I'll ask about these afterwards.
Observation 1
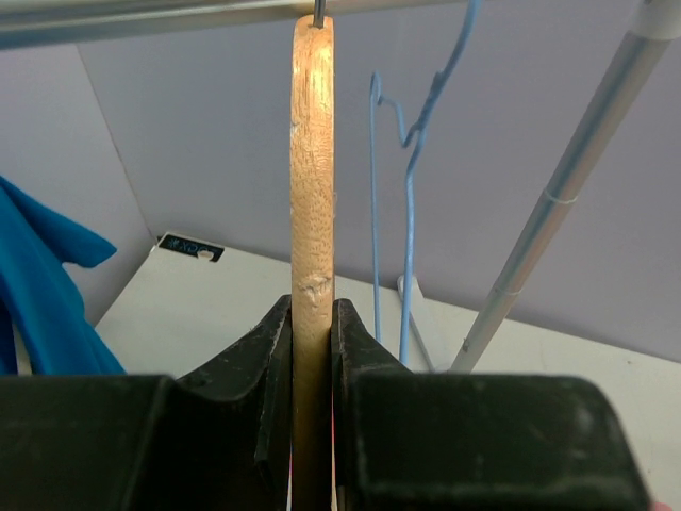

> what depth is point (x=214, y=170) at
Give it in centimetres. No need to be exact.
62 centimetres
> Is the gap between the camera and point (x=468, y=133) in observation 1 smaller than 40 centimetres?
no
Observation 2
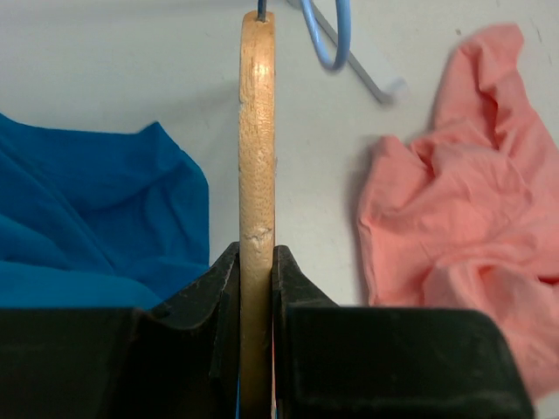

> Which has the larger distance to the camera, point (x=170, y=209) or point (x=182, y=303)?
point (x=170, y=209)
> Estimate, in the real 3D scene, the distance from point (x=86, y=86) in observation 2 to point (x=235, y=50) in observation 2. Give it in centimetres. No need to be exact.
18 centimetres
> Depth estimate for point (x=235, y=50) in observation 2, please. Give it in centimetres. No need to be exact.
42 centimetres
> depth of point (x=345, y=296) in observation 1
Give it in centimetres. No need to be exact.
68 centimetres
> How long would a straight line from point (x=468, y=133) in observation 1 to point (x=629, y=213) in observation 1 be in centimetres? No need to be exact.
21 centimetres
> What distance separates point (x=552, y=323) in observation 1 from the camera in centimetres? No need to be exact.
66 centimetres
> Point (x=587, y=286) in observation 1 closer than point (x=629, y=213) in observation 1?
no
